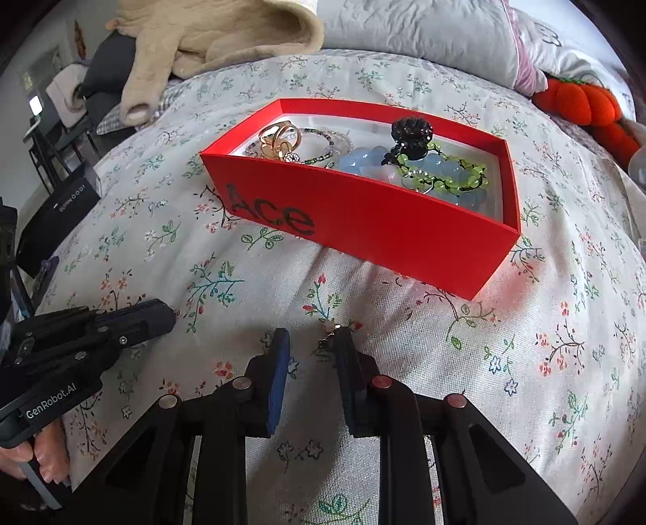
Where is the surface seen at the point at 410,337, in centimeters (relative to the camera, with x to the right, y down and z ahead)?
(4.5, 3.1, 10.9)

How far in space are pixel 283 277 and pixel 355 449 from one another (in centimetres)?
9.9

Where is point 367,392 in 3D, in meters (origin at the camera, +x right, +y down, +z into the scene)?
(0.017, 0.039, 0.074)

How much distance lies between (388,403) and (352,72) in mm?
451

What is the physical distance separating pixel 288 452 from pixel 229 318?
0.078 m

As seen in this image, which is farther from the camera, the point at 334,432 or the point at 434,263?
the point at 434,263

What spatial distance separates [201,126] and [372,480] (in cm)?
40.1

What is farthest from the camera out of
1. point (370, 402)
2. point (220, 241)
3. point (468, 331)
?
point (220, 241)

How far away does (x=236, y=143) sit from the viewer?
0.507 feet

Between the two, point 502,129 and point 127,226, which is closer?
point 127,226

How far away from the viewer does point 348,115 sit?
15.9 cm

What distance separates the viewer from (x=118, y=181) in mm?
237

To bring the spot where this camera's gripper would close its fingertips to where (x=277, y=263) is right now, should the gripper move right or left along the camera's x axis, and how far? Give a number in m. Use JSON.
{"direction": "left", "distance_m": 0.024}

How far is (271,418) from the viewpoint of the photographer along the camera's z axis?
0.069m

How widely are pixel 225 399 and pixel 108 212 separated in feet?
0.861

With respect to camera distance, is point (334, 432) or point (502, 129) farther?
point (502, 129)

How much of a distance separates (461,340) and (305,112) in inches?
7.66

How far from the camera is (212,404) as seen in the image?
6.5cm

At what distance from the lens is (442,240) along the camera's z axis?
97 mm

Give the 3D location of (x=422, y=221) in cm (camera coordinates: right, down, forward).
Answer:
(4.4, -2.1, 9.6)

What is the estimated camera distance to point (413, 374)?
0.099 metres

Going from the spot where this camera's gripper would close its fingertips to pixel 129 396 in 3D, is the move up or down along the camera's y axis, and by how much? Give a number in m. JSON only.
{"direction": "down", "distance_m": 0.037}

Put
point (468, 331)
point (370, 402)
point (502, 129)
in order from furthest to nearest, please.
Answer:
point (502, 129)
point (468, 331)
point (370, 402)

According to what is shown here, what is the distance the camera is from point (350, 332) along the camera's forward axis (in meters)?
0.120

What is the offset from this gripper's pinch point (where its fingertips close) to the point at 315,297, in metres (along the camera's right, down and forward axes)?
(-0.001, -0.023, 0.006)

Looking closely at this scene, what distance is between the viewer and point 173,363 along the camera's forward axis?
11.7 cm

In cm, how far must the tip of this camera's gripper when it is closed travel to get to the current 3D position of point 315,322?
1.1
